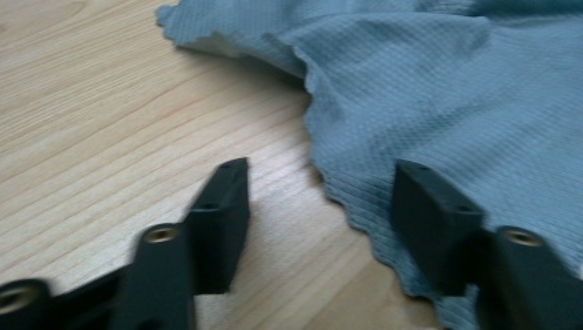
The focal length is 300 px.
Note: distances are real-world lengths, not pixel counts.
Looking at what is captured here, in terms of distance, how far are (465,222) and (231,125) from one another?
95 millimetres

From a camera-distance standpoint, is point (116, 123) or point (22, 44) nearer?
point (116, 123)

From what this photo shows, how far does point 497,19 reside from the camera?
0.165 metres

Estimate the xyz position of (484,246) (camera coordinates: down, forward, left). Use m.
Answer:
(0.019, 0.068, -0.044)

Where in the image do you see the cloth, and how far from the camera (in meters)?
[442,103], 0.120 meters

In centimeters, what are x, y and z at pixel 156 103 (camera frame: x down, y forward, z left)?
(-2.8, 13.6, 6.2)

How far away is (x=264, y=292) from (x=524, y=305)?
0.223ft

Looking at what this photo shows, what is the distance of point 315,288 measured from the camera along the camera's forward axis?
9.6 centimetres

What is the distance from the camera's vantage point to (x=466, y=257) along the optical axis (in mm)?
68

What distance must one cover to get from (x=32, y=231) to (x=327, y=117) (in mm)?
114

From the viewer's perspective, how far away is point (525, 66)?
0.140m

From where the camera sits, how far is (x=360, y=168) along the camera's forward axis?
0.101 meters

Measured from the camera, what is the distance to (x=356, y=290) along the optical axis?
0.313ft

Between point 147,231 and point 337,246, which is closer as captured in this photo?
point 147,231

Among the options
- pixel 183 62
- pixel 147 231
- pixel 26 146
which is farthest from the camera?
pixel 183 62

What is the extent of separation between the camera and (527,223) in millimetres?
91

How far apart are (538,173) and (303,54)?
0.094m

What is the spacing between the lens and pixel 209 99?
0.137 meters
